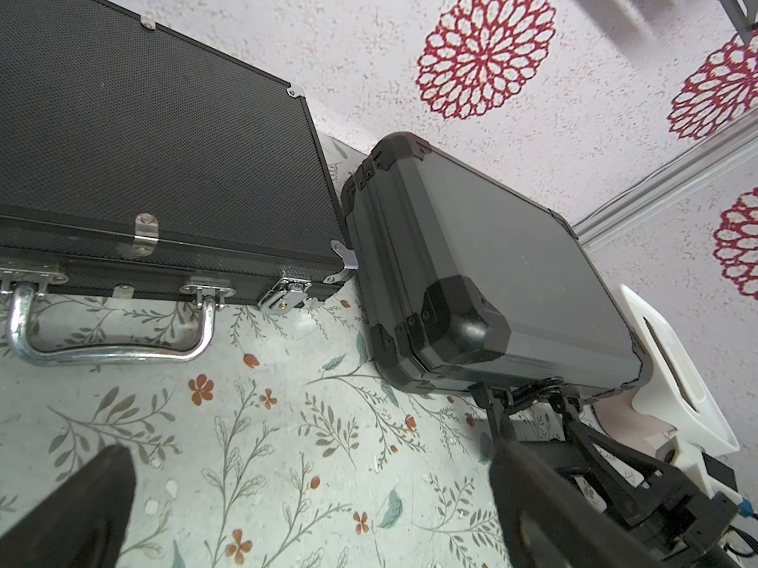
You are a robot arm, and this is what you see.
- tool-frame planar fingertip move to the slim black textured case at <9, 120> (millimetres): left: 157; up: 54
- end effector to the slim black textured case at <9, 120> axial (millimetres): 136
